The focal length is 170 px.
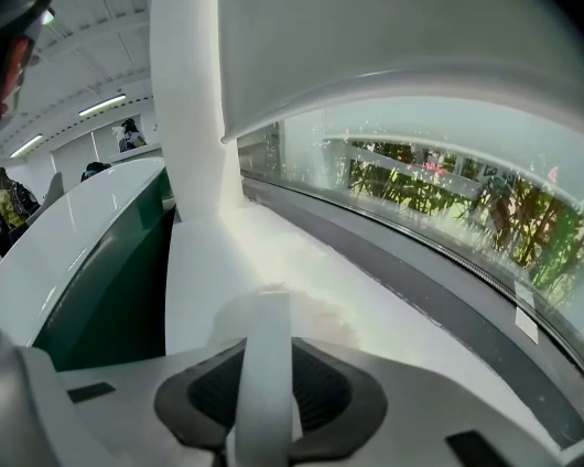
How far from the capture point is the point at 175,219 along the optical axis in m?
0.435

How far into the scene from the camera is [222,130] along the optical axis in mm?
395

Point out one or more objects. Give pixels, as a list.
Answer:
- white strap handle [263, 376]
- white pillar [186, 99]

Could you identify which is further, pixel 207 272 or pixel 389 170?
pixel 389 170

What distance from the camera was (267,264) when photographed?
0.261m

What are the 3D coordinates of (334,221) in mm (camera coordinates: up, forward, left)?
(21, 296, -75)

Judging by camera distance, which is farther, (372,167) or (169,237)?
(169,237)

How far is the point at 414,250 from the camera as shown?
0.708 ft

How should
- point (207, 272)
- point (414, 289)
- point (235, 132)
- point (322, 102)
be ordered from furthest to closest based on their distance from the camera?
point (235, 132)
point (207, 272)
point (414, 289)
point (322, 102)

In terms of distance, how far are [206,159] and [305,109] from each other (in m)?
0.367

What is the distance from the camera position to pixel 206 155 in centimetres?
40.2

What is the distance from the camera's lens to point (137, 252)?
0.874 feet

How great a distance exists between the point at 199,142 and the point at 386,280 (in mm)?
507

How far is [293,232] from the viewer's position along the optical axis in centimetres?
35.6

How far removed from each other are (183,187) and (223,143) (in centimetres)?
15.8

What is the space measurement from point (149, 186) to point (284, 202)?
0.351 meters

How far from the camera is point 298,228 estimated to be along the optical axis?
14.72 inches

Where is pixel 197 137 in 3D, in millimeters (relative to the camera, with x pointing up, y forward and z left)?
(256, 371, 235)
